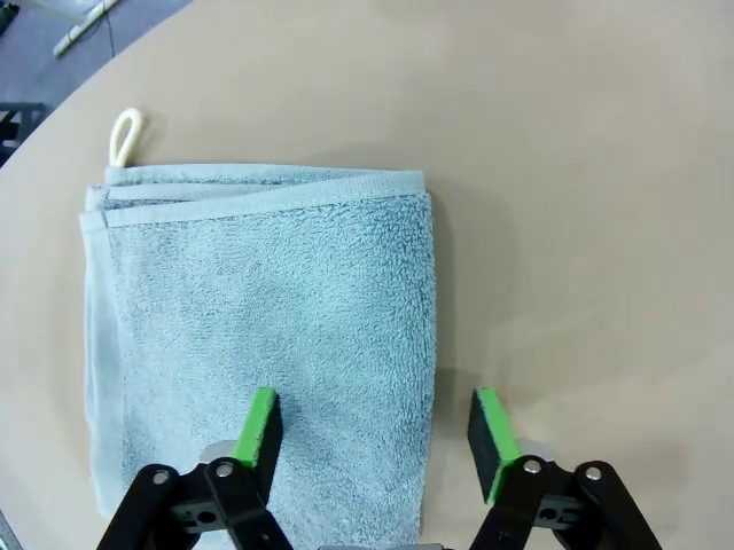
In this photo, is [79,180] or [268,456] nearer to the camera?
[268,456]

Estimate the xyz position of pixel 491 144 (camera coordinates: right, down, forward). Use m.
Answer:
(0.044, -0.050, 0.139)

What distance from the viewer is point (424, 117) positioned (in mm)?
144

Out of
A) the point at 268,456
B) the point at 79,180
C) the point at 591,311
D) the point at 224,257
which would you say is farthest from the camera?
the point at 79,180

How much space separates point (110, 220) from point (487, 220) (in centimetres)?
17.2

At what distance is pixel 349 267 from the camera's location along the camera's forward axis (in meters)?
0.145

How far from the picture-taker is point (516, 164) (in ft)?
0.452

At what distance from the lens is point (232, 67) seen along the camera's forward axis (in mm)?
161

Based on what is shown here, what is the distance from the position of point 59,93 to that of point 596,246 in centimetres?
209.2

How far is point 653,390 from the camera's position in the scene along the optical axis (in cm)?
13.5

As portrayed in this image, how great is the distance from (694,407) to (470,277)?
0.114m

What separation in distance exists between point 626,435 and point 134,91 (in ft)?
0.935

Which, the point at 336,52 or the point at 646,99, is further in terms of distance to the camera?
the point at 336,52

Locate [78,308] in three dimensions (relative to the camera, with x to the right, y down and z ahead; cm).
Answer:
(-17.8, 1.5, 21.0)

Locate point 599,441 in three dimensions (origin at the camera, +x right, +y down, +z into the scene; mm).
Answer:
(94, 64, 144)

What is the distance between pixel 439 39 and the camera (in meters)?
0.138

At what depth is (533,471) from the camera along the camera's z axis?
0.299 ft

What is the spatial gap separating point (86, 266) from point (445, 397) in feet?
0.678

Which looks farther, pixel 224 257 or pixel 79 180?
pixel 79 180

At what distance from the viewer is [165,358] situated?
174 millimetres

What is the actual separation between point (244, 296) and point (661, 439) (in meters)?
0.184

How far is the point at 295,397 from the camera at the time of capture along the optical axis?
0.509 ft

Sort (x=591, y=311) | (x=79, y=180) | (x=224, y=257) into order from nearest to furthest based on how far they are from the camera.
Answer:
(x=591, y=311) → (x=224, y=257) → (x=79, y=180)
